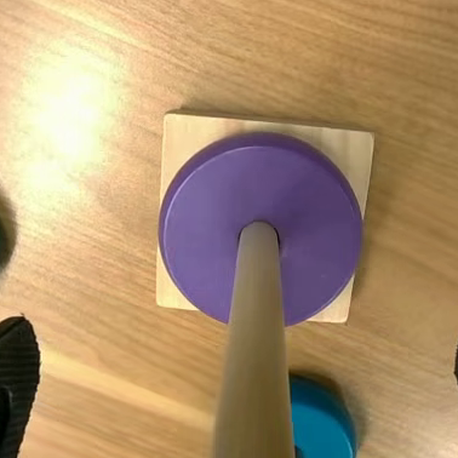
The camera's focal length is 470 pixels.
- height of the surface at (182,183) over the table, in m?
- 0.038 meters
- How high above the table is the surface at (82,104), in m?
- 0.000 meters
